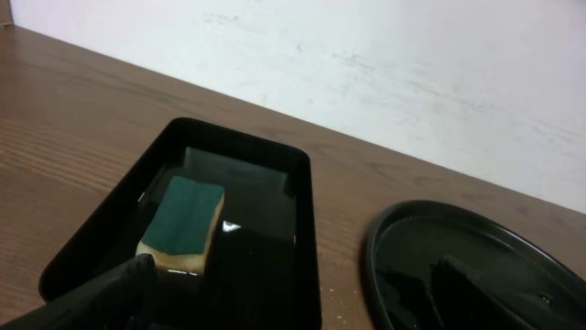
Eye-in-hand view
[request] Sideways move to line up with the sponge at (178, 236), please. Answer in inches.
[reply] 3.9 left
[request] how far in front of the tool tip is the sponge at (178, 236), along the approach
Answer in inches.
[reply] 5.1
